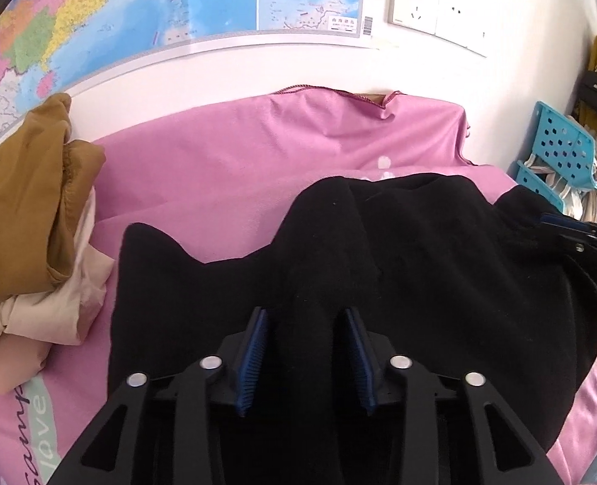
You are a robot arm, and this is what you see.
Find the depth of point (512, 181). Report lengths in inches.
approx. 12.2 inches
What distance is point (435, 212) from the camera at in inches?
approx. 7.1 inches
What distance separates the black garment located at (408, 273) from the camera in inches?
approx. 6.0 inches
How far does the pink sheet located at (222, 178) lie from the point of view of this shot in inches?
approx. 12.3 inches
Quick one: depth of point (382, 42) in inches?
approx. 10.1 inches
